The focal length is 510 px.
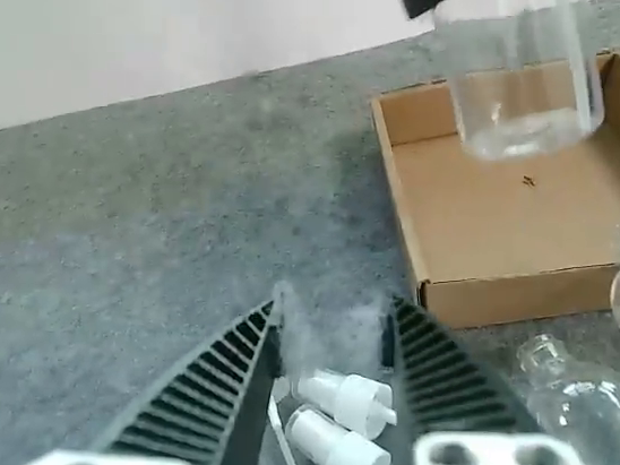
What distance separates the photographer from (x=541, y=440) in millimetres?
79

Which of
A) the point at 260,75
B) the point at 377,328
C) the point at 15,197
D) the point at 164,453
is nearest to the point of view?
the point at 164,453

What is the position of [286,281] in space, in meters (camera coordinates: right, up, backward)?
(-0.013, -0.027, -0.282)

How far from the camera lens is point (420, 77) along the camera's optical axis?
39.8cm

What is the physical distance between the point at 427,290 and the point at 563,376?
0.068m

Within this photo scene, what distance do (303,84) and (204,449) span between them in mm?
372

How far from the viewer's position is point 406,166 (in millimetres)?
325

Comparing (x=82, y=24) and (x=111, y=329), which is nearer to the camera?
(x=111, y=329)

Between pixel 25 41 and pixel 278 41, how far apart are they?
204 mm

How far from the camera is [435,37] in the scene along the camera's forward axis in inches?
17.11

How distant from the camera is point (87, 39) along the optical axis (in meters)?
0.416

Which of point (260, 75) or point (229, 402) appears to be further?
point (260, 75)

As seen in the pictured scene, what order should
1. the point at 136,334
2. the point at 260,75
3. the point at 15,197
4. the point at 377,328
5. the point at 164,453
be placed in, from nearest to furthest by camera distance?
the point at 164,453 → the point at 377,328 → the point at 136,334 → the point at 15,197 → the point at 260,75

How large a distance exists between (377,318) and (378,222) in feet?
0.219

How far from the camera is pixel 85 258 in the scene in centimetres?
32.2

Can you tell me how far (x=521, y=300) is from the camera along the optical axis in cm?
22.7

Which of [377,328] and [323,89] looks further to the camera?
[323,89]

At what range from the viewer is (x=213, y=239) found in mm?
315

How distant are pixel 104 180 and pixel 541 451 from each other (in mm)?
358

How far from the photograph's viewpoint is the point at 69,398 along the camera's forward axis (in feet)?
0.836

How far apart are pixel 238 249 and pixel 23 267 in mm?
142

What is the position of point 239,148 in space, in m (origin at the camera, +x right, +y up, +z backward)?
(-0.052, 0.061, -0.374)

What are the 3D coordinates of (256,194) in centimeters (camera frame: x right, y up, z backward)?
(-3.5, 2.5, -33.7)
